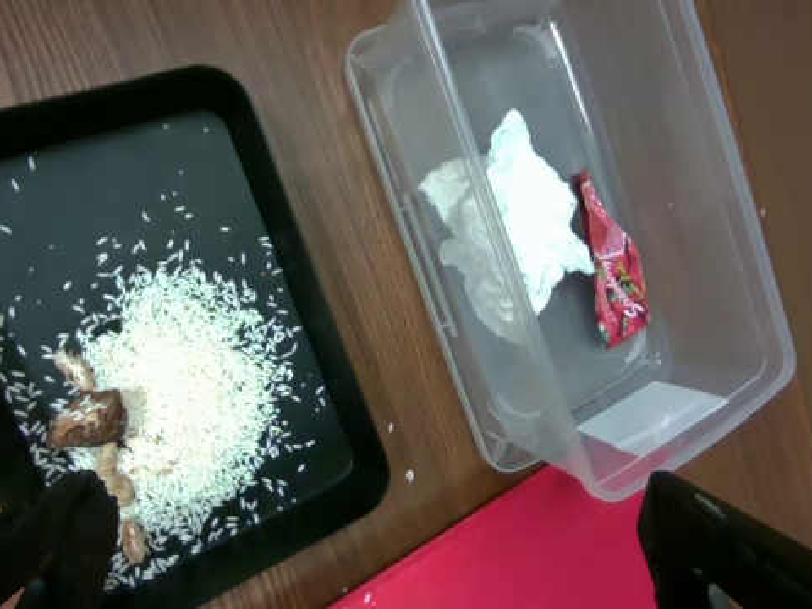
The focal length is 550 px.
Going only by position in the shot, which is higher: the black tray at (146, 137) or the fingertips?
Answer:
the black tray at (146, 137)
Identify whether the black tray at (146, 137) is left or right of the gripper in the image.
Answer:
left
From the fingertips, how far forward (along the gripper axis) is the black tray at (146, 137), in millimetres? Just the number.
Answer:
260
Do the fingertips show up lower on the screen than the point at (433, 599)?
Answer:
no
